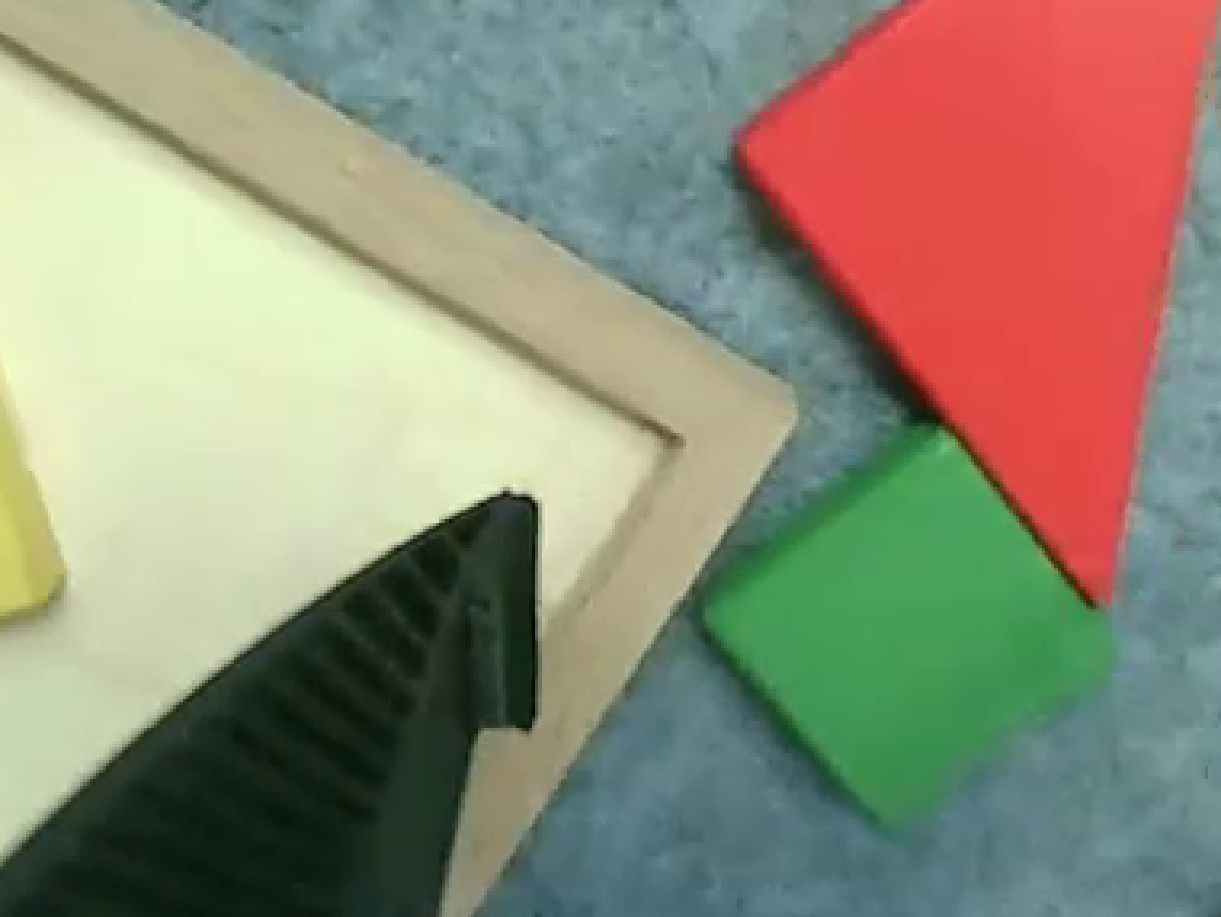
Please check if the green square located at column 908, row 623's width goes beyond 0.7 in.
yes
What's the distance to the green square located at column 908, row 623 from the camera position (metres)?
I'd say 0.165 m.
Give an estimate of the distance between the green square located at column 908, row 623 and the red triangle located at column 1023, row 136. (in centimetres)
Around 5.7 cm, point to point.
